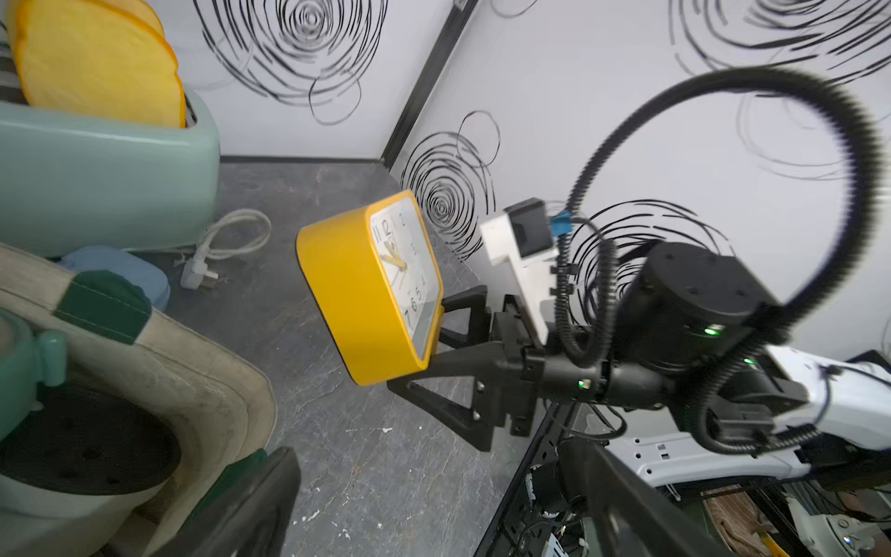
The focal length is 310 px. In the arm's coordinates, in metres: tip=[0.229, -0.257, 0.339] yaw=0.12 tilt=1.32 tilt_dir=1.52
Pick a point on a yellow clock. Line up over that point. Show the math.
Yellow clock: pixel (363, 252)
Spot straight below the gripper: below the image
Error right in the image ~ -0.034 m
Error up in the image ~ 0.095 m
Image right, in the arm's axes = (cos(yaw), sin(yaw)) = (cos(0.12), sin(0.12)) = (0.993, 0.120)
Image up, in the arm's axes = (-sin(yaw), cos(yaw)) = (-0.120, 0.993)
Move = error right * image right + error up * image up = -0.034 * (0.993, 0.120) + 0.095 * (-0.120, 0.993) = (-0.045, 0.090) m
Target = tip + move = (0.229, -0.257) + (-0.045, 0.090) = (0.184, -0.167) m
Length of the move = sqrt((-0.045)**2 + 0.090**2) = 0.101 m
Lined up to begin with (within 0.02 m)? 0.101 >= 0.02, so no
